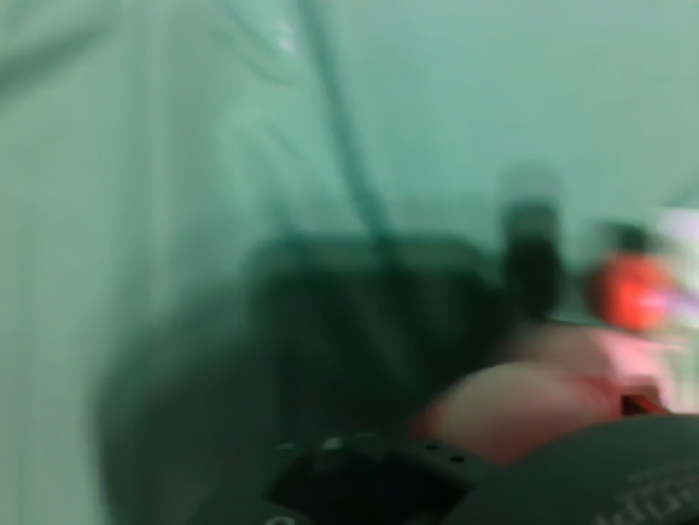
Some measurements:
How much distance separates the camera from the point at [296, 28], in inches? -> 10.5 in or so.
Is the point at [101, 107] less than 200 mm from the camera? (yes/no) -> no
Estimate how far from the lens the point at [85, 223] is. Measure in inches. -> Roughly 10.8 in from the viewpoint.
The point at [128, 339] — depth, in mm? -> It's 285 mm away.
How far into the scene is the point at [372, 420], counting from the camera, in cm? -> It's about 30.1 cm away.
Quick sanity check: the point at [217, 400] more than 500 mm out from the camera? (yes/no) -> no
